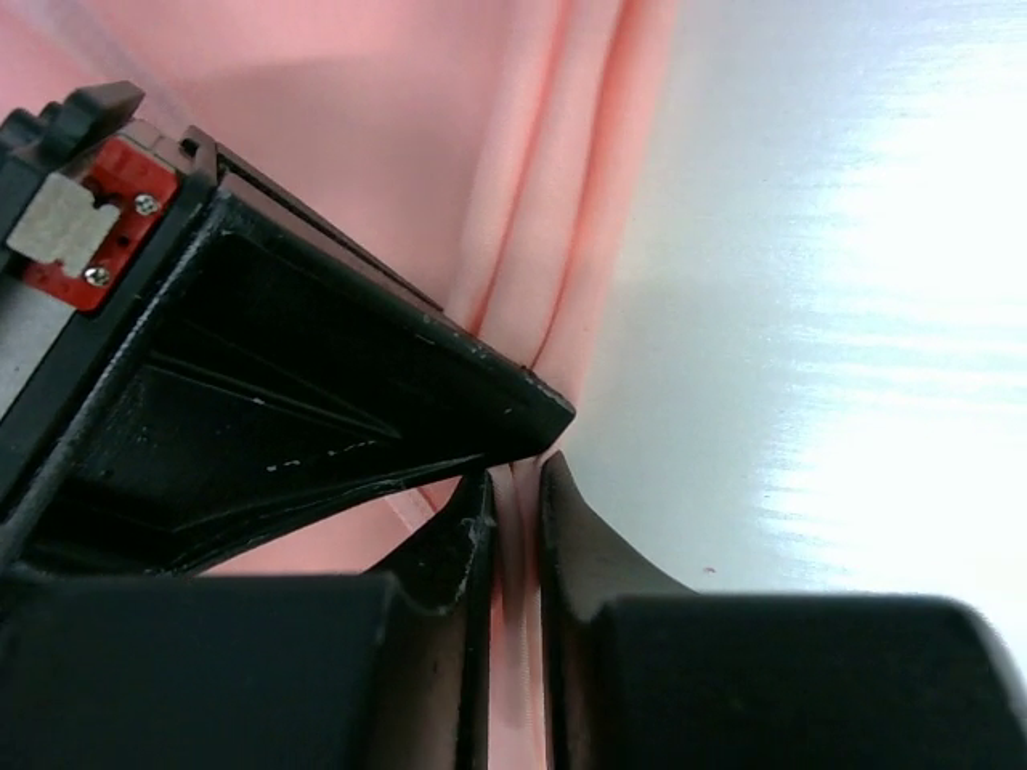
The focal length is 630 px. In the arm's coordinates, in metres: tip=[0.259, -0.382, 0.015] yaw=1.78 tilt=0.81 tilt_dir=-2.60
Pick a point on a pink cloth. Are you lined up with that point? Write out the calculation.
Pink cloth: at (466, 135)
Going straight down, the gripper lands at: (522, 461)
Offset right in the picture ≈ -0.011 m
Offset up in the picture ≈ 0.077 m
Picture right, in the arm's axes = (cos(yaw), sin(yaw)) = (cos(1.78), sin(1.78)) = (-0.208, 0.978)
Picture up, in the arm's axes = (-sin(yaw), cos(yaw)) = (-0.978, -0.208)
Move = offset right × picture right + offset up × picture up = -0.011 × (-0.208, 0.978) + 0.077 × (-0.978, -0.208) = (-0.073, -0.027) m
New position = tip + move = (0.259, -0.382) + (-0.073, -0.027) = (0.186, -0.409) m
Length of the move = √((-0.073)² + (-0.027)²) = 0.078 m
Lined up (within 0.02 m)? 0.078 ≥ 0.02, so no
